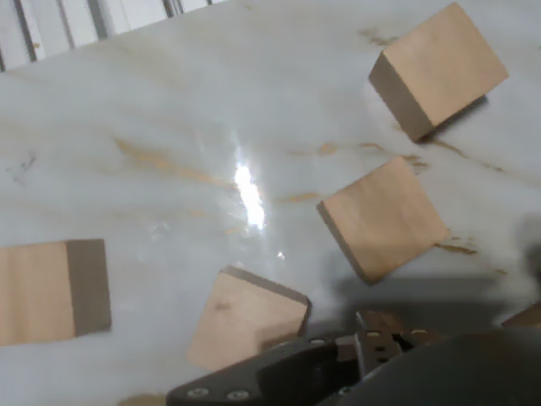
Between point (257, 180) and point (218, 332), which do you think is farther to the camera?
point (257, 180)

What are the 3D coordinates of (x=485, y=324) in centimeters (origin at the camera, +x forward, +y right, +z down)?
(31.6, 12.9, 7.3)

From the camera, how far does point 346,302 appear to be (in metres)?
0.320

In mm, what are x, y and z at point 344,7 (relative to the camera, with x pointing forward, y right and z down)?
(332, 46, -122)

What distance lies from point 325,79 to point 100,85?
14.0 centimetres

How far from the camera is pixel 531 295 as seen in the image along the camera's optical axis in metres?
0.317

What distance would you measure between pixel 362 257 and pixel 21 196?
0.210 metres

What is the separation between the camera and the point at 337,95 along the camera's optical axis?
328mm

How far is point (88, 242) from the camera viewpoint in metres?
0.304

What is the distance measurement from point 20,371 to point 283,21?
0.265 m

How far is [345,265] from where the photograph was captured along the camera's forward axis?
321 mm

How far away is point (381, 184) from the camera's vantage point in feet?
0.907

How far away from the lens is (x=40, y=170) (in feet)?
1.086

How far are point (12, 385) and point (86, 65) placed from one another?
198 millimetres

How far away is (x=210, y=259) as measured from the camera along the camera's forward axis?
324mm

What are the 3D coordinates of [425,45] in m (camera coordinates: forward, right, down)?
(0.281, 0.082, -0.084)

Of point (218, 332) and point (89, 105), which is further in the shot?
point (89, 105)

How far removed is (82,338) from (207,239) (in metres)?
0.094

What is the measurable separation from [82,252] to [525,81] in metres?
0.281

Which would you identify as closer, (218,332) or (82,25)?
(218,332)

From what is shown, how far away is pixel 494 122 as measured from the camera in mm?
324
